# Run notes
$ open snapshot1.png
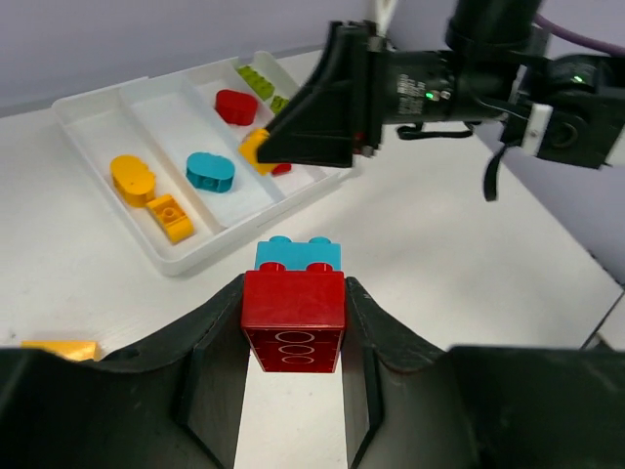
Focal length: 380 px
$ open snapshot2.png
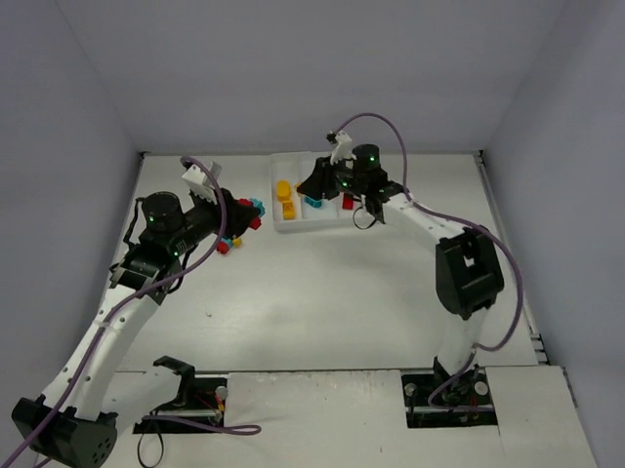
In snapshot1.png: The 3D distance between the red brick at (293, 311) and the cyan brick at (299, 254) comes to 3cm.
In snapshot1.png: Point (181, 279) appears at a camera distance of 45cm.
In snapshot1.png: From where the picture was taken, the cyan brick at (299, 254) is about 14cm away.
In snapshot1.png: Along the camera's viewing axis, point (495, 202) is 68cm out.
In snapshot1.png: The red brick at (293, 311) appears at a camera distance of 11cm.
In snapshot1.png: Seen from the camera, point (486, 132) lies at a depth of 79cm.
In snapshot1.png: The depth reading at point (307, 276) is 12cm.
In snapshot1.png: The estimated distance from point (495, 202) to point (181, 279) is 55cm.
